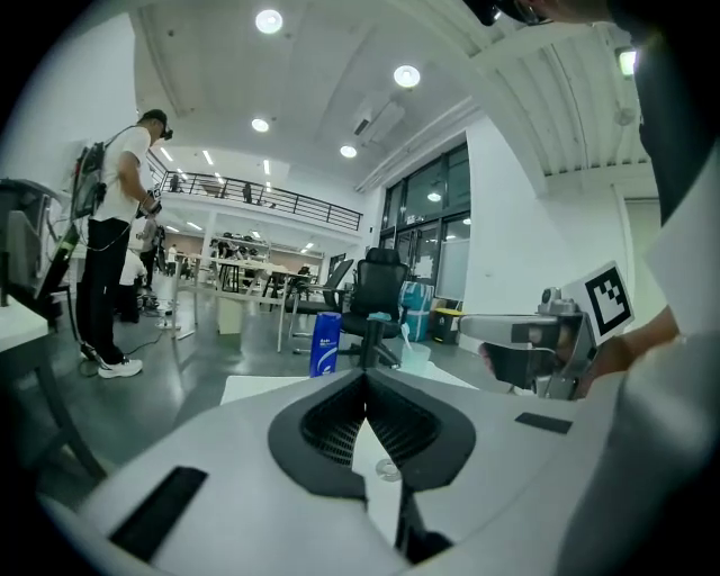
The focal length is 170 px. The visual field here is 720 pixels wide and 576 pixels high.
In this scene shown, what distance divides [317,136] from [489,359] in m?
6.382

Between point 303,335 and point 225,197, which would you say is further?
point 225,197

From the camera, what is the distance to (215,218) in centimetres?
395.8

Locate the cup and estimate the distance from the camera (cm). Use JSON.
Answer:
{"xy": [415, 357], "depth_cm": 42.2}

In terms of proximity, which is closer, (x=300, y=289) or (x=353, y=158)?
(x=300, y=289)

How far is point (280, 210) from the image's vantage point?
475.2 cm

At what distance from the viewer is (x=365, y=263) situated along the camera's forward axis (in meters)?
1.717

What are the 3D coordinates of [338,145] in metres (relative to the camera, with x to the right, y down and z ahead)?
(-0.740, -4.549, 4.549)

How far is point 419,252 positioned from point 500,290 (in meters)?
2.287

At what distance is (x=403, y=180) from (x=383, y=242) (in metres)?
2.156

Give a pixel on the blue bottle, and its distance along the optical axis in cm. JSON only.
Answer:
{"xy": [325, 345], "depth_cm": 30.9}

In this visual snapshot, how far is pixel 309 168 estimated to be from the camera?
209.24 inches

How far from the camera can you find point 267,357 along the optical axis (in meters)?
1.245

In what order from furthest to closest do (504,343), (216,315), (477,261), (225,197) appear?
(225,197) > (477,261) > (216,315) > (504,343)

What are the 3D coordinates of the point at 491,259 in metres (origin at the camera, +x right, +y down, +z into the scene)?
(2.011, -0.413, 2.237)

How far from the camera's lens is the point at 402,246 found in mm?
4670

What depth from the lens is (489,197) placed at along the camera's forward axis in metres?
2.262

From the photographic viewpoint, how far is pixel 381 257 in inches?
66.65

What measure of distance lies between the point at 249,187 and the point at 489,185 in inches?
258.53
